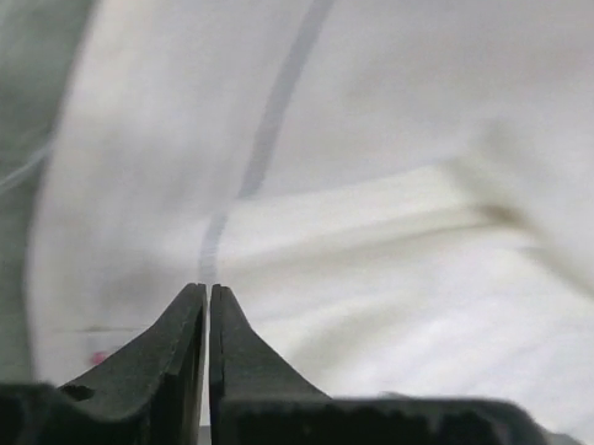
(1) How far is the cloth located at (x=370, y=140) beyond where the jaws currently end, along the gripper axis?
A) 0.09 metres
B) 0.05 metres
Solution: A)
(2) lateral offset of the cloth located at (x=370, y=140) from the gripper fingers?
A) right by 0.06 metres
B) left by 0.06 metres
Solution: A)
